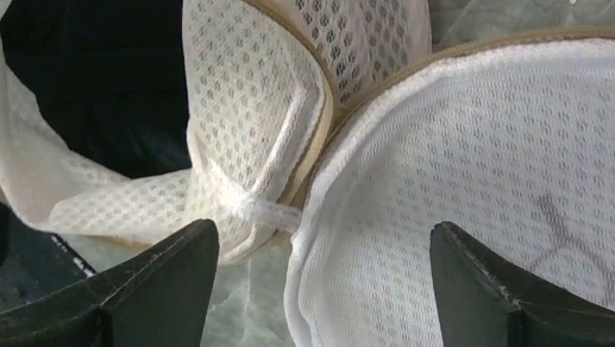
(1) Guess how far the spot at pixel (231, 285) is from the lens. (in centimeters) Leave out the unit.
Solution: 25.4
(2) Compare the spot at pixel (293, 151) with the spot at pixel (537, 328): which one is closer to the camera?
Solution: spot at pixel (537, 328)
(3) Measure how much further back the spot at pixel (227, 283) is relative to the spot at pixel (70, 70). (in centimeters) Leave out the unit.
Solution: 4.4
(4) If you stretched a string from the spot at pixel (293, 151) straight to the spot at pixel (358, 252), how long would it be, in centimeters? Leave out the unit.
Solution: 4.4
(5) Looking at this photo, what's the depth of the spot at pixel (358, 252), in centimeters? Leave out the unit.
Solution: 17.2
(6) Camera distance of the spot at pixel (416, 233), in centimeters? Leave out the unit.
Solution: 16.6
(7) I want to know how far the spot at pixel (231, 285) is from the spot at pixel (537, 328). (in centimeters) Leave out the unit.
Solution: 20.1
